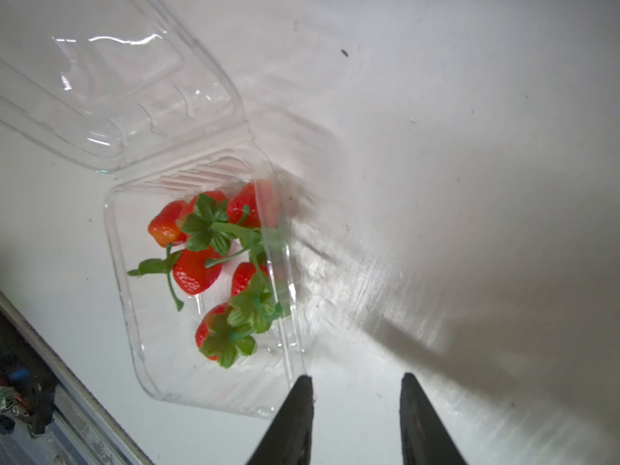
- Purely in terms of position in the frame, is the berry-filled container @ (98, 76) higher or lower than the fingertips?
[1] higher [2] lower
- [1] higher
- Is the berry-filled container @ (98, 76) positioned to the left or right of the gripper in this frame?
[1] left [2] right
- [1] left
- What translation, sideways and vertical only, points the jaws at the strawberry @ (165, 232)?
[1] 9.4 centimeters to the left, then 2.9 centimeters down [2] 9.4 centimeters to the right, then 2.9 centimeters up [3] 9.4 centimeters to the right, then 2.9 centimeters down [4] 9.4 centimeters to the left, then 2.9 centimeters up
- [4] 9.4 centimeters to the left, then 2.9 centimeters up
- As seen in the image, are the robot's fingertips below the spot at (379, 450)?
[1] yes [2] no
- [2] no
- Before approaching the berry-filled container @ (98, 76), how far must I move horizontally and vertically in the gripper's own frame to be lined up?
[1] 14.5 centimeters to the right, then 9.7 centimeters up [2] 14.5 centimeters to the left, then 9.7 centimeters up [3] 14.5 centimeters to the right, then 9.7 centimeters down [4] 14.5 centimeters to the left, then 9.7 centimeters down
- [2] 14.5 centimeters to the left, then 9.7 centimeters up
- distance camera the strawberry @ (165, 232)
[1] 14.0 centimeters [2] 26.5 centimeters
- [1] 14.0 centimeters
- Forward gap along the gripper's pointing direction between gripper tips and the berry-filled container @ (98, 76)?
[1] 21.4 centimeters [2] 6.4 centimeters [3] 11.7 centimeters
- [3] 11.7 centimeters
